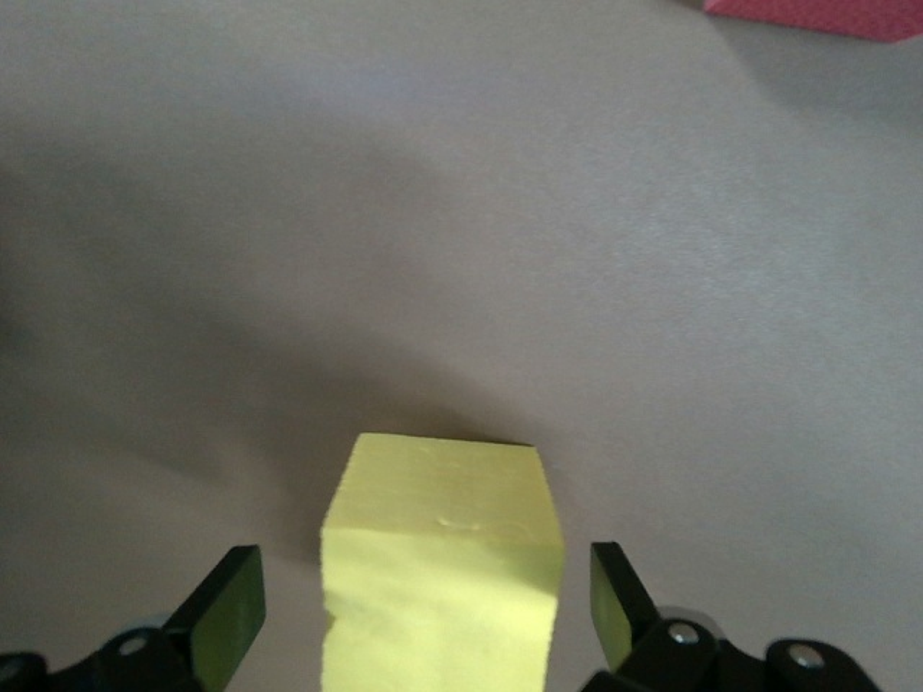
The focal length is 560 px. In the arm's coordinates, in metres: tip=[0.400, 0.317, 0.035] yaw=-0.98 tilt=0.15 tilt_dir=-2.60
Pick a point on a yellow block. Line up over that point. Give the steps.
Yellow block: pixel (440, 561)
Where the gripper would land: (428, 551)
Offset right in the picture ≈ 0.005 m
Offset up in the picture ≈ 0.011 m
Picture right, in the arm's axes = (cos(yaw), sin(yaw)) = (cos(-0.98), sin(-0.98)) = (0.557, -0.830)
Picture up, in the arm's axes = (-sin(yaw), cos(yaw)) = (0.830, 0.557)
Move = offset right × picture right + offset up × picture up = 0.005 × (0.557, -0.830) + 0.011 × (0.830, 0.557) = (0.012, 0.002) m
Target = tip + move = (0.400, 0.317) + (0.012, 0.002) = (0.412, 0.319) m
Distance to move = √(0.012² + 0.002²) = 0.012 m
Lined up before the move (within 0.02 m)? 0.012 < 0.02, so yes
